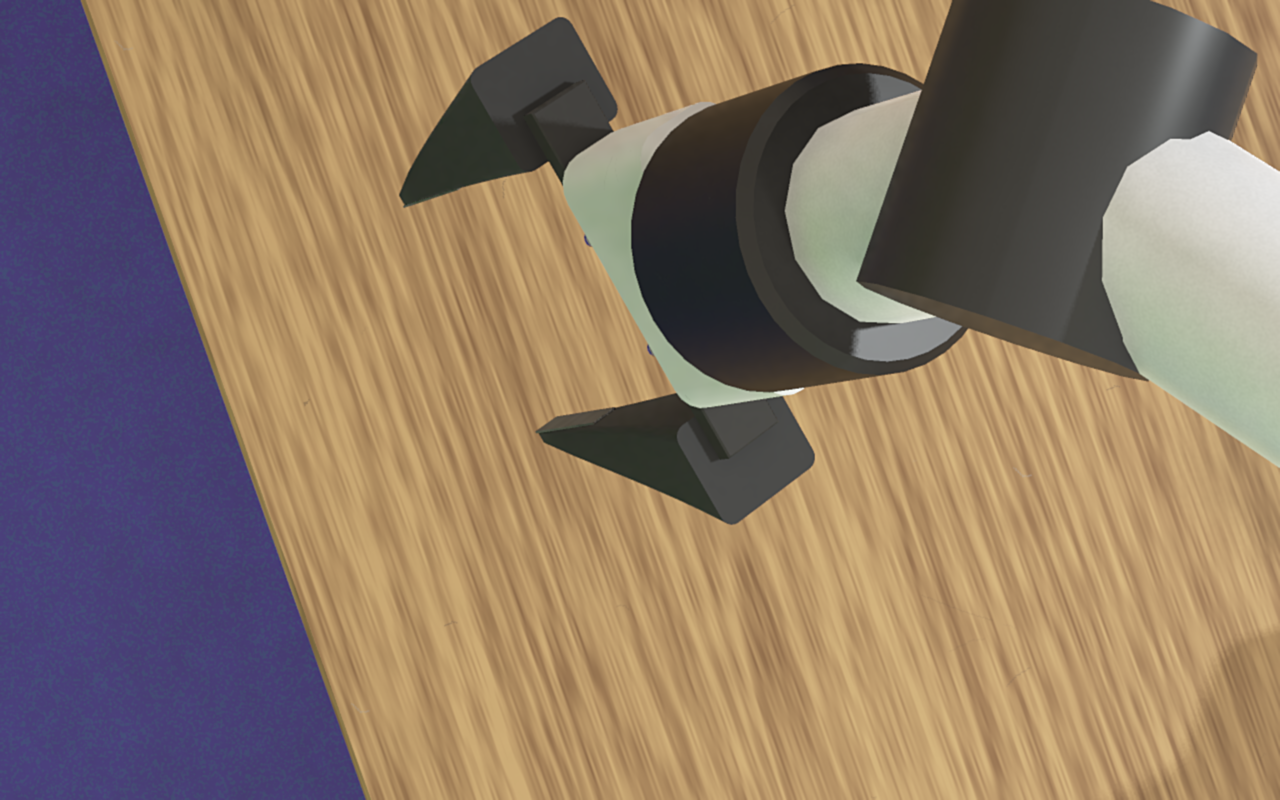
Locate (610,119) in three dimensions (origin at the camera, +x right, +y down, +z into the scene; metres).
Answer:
(-0.008, -0.075, 0.794)

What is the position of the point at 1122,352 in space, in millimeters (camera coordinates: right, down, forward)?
(100, -10, 611)

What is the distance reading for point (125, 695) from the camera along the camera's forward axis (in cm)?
170.9

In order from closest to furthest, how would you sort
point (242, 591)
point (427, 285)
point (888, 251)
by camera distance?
point (888, 251) < point (427, 285) < point (242, 591)

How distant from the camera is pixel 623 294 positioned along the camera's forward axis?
2.553 feet

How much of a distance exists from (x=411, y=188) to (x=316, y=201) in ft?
0.45

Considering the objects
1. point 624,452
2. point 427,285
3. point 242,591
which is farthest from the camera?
point 242,591

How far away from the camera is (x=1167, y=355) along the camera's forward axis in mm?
603

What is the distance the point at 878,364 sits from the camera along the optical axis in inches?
27.34

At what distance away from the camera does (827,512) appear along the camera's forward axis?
39.13 inches

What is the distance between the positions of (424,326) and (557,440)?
12.7 centimetres

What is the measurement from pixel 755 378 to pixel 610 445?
0.13m

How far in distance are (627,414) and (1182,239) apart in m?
0.28

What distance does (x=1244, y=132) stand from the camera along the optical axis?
0.99 m

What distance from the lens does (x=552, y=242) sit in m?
0.99

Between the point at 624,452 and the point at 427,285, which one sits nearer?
the point at 624,452

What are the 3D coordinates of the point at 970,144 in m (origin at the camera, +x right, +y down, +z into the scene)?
(0.068, -0.053, 0.610)

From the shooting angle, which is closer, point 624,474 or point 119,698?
point 624,474

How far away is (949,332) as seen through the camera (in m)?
0.70

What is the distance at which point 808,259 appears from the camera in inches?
26.80

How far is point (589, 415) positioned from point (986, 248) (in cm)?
28.1

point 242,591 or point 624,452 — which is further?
point 242,591

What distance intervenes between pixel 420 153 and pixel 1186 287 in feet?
1.01
